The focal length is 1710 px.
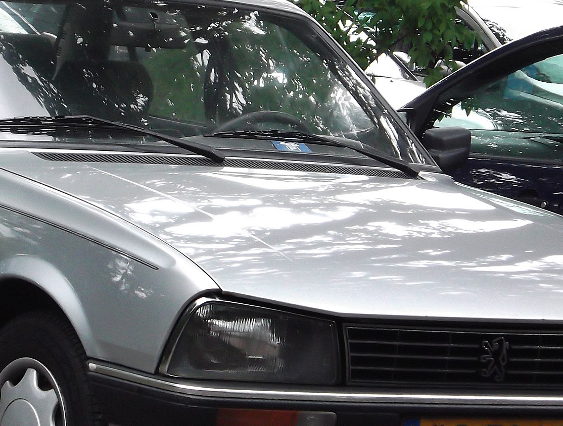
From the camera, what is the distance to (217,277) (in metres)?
4.05

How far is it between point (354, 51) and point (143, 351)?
540cm

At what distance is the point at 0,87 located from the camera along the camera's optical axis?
5.14m

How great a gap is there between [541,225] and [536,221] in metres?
0.06

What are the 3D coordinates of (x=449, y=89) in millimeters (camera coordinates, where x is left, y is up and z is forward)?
(-728, 537, 7486)

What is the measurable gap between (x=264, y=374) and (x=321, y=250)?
16.3 inches

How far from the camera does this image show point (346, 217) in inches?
184

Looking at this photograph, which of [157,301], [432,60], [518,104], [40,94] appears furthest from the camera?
[432,60]

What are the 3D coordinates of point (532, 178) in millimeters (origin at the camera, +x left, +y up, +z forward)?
(-978, 137, 6781)

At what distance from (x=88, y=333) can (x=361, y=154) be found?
1536 millimetres

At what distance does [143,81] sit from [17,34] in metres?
0.42

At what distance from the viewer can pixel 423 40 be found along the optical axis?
9.06 m

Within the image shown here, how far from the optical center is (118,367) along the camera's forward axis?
4134mm

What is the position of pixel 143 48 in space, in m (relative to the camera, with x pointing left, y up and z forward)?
(0.44, 0.52, 5.39)

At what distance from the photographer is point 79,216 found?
4384mm

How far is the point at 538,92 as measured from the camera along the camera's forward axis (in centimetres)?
714

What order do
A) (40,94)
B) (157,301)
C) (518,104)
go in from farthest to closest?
1. (518,104)
2. (40,94)
3. (157,301)

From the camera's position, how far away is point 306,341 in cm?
411

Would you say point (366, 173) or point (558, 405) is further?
point (366, 173)

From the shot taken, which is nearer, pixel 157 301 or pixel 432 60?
pixel 157 301

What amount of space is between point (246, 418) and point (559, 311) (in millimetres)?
889

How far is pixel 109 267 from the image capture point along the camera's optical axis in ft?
13.8
